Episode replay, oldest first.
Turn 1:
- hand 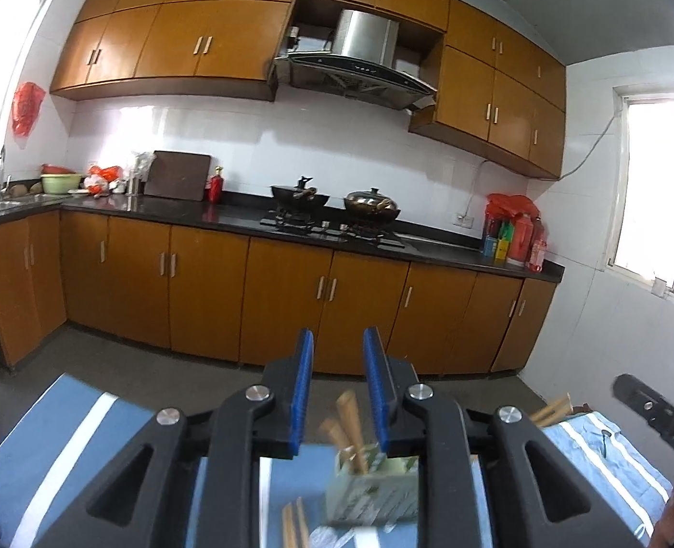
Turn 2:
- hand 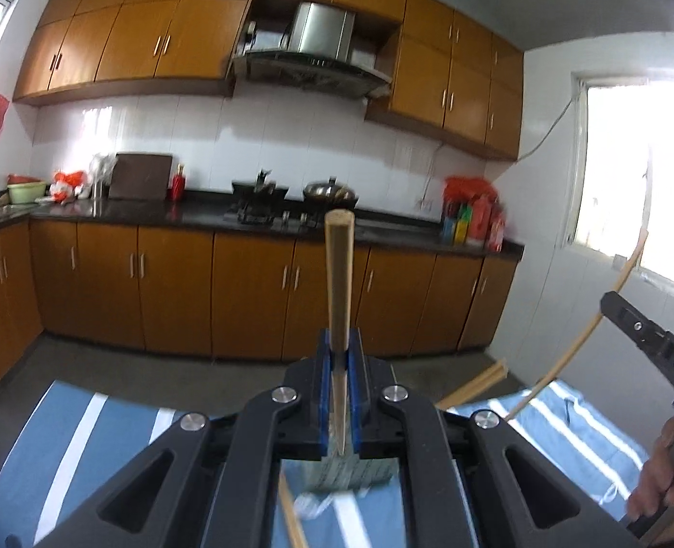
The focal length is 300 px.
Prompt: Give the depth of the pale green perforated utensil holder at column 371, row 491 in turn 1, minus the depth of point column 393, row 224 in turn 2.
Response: -1.83 metres

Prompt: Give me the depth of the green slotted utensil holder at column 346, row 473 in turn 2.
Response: 0.31 metres

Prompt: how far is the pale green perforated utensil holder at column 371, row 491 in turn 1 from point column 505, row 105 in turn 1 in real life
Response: 2.01 metres

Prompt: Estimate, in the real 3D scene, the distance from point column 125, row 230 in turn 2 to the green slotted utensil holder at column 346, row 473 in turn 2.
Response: 1.34 metres

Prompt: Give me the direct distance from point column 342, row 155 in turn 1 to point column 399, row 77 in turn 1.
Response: 0.63 metres

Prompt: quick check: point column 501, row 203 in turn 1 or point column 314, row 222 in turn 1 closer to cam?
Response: Point column 314, row 222 in turn 1

